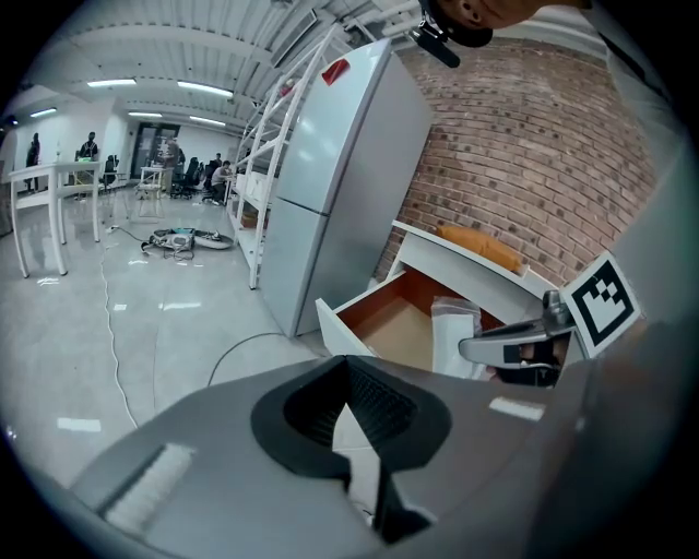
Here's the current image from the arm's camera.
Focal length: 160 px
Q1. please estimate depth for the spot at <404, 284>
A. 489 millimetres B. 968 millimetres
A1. A. 489 millimetres

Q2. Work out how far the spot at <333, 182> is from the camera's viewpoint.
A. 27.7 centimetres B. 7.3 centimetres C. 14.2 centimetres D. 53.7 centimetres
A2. D. 53.7 centimetres

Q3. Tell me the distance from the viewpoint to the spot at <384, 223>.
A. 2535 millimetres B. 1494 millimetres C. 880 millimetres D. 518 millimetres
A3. C. 880 millimetres

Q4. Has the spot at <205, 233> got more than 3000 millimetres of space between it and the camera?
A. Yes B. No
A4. B. No

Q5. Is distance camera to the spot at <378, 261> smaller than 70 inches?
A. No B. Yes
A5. B. Yes

